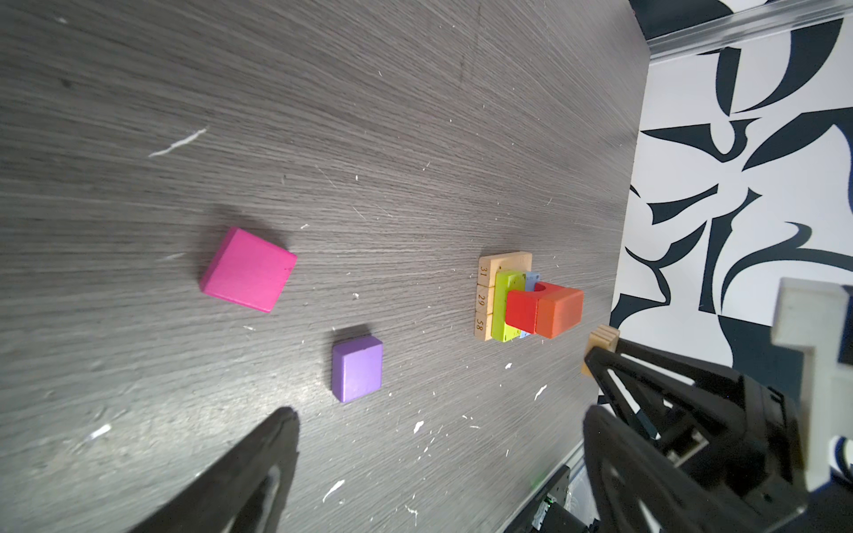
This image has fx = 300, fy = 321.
Compared with the purple cube at (x=356, y=356), the lime green block at (x=511, y=280) sits to the right in the photo.
The depth of the purple cube at (x=356, y=356) relative to the lime green block at (x=511, y=280), from the camera's perspective: closer.
The vertical direction in the picture that takes the purple cube at (x=356, y=356) to the magenta cube at (x=250, y=269) is up.
For the magenta cube at (x=250, y=269) to be centred across the width of the image, it must move to the right.
For the magenta cube at (x=250, y=269) to get to the orange block at (x=549, y=308), it must be dragged across the image to the right.
Pushing the orange block at (x=549, y=308) to the magenta cube at (x=250, y=269) moves it, in depth from the camera, closer
